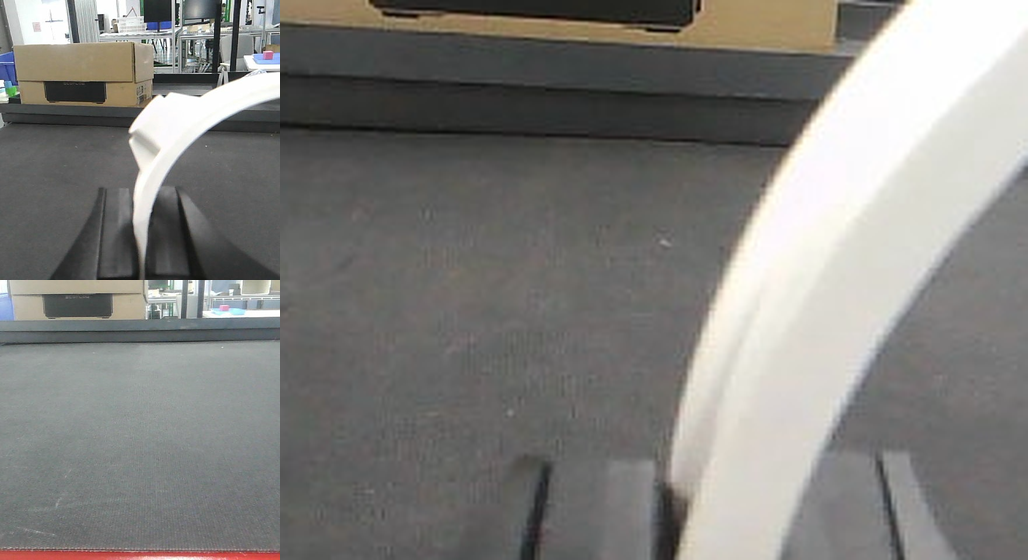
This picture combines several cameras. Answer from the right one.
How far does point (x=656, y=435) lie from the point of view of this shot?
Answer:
650 millimetres
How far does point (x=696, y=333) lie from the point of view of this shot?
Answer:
738 millimetres
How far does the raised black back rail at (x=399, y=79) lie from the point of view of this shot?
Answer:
923 millimetres
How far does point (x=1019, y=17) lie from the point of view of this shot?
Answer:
78 millimetres
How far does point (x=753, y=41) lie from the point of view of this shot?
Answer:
967 millimetres
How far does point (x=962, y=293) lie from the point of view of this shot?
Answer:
807 millimetres
